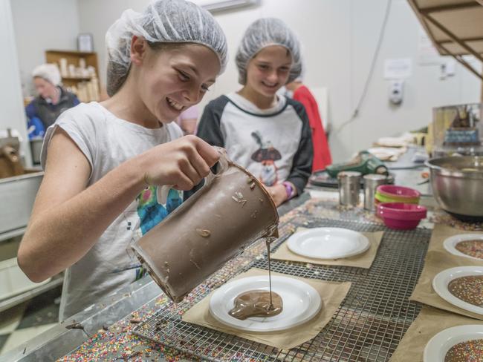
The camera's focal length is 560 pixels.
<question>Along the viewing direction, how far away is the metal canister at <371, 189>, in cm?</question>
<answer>approx. 143.5 centimetres</answer>
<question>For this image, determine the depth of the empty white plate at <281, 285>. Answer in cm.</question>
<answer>approx. 100.0 centimetres</answer>
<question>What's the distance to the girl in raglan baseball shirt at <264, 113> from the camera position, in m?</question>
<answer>approx. 1.665 metres</answer>
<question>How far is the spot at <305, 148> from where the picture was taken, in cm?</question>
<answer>approx. 172.9 centimetres</answer>
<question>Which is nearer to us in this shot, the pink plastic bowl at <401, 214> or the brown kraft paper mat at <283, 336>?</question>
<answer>the brown kraft paper mat</answer>
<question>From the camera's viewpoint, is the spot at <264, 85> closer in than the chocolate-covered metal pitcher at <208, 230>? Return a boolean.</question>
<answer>false</answer>
